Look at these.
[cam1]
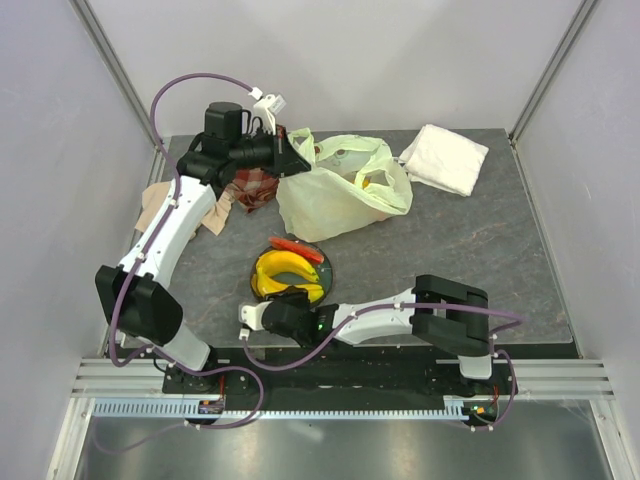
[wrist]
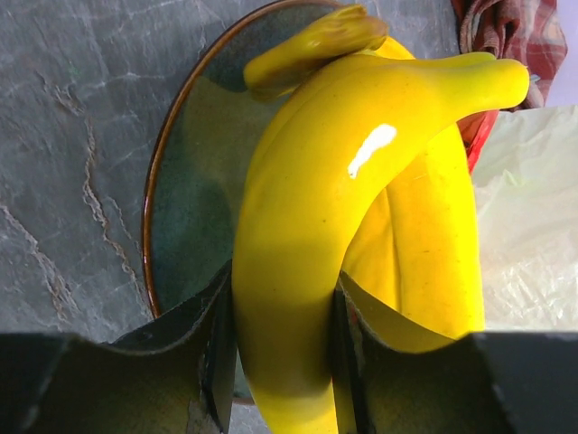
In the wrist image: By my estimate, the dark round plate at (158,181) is 12 centimeters from the camera.
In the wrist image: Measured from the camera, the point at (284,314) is 10 centimeters away.
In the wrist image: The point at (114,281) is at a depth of 14 centimeters.
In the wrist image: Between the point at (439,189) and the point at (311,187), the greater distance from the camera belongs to the point at (439,189).
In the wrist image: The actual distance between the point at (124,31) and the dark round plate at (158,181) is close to 6 centimeters.
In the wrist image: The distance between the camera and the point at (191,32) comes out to 15 centimeters.
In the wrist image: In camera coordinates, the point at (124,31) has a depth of 13 centimeters.
